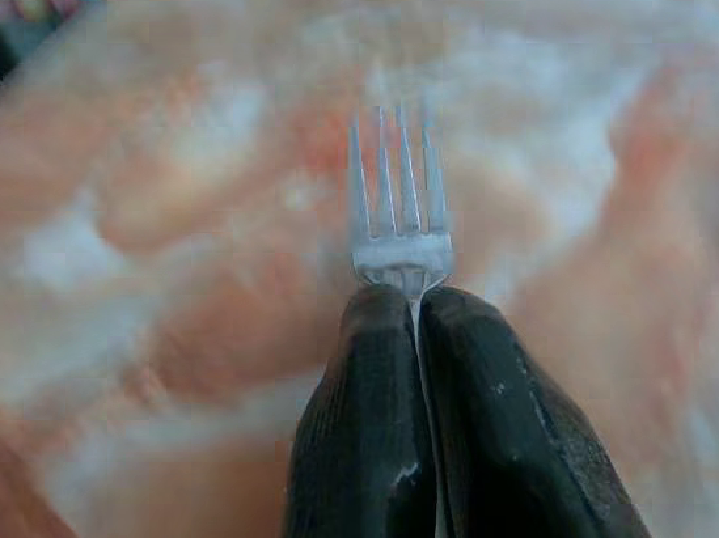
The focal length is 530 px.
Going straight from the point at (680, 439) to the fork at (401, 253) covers 7.0 cm.
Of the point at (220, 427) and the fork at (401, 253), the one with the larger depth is the fork at (401, 253).
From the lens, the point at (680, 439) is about 9.9 cm away.
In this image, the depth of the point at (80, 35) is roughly 26.6 cm.
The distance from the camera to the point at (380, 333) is 7.6 cm.
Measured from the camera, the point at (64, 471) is 10.5 cm away.
